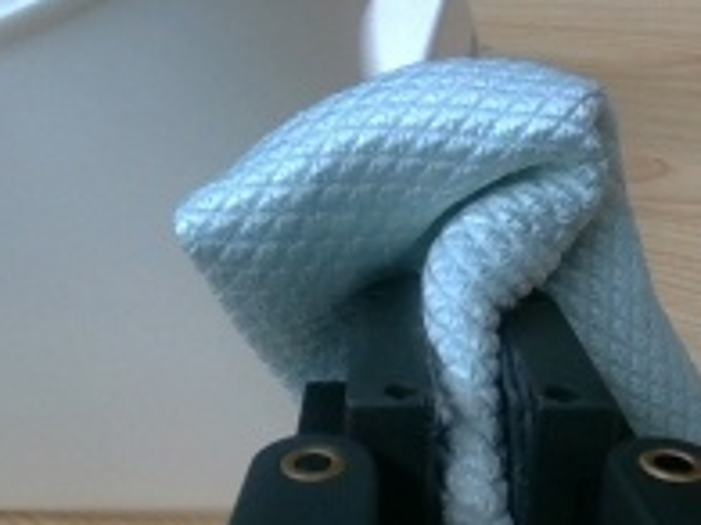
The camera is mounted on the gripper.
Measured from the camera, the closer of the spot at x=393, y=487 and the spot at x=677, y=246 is the spot at x=393, y=487.
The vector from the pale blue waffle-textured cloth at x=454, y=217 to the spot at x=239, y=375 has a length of 3.8 inches.
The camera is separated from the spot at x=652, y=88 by 11.6 inches.
